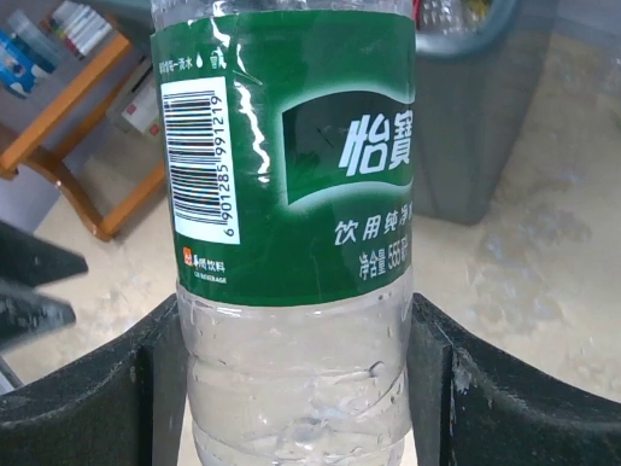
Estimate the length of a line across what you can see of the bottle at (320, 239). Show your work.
True size ≈ 5.4 cm
Opposite edges: (175, 239), (410, 239)
Apparent size = 410 - 175 = 235 px
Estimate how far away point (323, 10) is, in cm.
9.7
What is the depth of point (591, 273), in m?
0.484
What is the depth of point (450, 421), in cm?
9.3
